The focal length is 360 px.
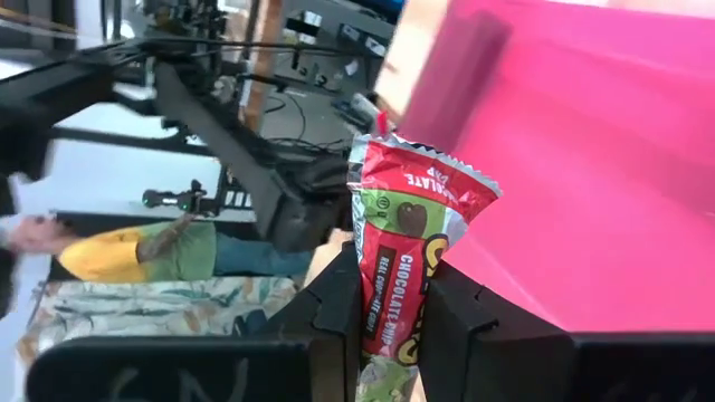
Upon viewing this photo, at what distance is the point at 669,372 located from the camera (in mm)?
35

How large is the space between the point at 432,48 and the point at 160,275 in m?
2.095

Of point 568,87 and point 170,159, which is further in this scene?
point 170,159

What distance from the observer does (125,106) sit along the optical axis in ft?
1.435

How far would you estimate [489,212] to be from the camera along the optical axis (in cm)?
31.2

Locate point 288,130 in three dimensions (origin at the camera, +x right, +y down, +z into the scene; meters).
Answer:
(-0.350, -0.363, 1.930)

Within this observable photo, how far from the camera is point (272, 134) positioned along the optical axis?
70.90 inches

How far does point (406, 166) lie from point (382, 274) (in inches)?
0.98

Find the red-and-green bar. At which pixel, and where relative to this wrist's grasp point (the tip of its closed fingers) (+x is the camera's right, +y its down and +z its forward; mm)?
(403, 239), offset (0, -9, -29)

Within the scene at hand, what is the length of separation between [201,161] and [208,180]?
0.091 meters

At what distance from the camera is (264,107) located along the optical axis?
1.315m

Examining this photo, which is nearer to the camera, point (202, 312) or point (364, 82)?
point (364, 82)

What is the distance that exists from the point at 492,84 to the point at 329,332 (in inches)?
12.37

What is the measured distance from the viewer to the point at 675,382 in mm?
36

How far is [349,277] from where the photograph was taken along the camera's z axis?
7.9 centimetres

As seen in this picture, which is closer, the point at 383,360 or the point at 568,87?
the point at 383,360

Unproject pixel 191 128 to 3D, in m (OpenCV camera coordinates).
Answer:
(-0.186, -0.079, 0.412)

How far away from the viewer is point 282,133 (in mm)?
1859
